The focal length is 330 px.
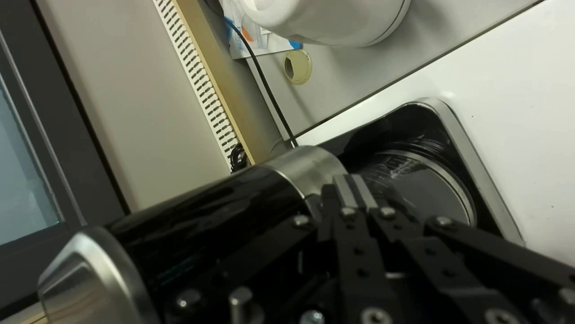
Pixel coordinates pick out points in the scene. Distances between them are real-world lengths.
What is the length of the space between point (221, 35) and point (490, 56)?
0.52m

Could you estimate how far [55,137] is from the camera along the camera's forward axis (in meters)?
0.45

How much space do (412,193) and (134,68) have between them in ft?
1.67

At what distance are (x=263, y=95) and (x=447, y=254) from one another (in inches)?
25.24

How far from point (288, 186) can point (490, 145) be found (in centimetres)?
28.5

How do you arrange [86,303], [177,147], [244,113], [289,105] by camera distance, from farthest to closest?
[289,105], [244,113], [177,147], [86,303]

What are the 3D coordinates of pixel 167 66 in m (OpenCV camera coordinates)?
(-0.228, -0.182, 0.623)

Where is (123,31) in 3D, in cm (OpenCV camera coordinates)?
(-29.2, -23.3, 58.4)

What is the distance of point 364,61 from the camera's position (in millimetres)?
565

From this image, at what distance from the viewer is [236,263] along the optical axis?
0.10 m

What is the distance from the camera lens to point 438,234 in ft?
0.38

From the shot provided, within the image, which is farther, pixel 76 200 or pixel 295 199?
pixel 76 200

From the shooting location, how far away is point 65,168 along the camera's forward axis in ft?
1.47

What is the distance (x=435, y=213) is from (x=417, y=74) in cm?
17.8

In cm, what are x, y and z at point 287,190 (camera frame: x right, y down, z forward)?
(0.0, 1.3, 16.2)

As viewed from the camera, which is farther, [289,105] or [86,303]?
[289,105]

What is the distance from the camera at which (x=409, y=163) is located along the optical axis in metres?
0.32

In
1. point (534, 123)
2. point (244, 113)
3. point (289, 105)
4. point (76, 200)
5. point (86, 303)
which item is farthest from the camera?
point (289, 105)

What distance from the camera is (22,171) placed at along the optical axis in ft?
1.48

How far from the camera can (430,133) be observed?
0.34 meters

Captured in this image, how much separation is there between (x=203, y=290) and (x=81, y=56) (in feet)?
1.84

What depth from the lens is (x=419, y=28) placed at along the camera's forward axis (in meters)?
0.50

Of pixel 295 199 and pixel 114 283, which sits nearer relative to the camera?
pixel 114 283
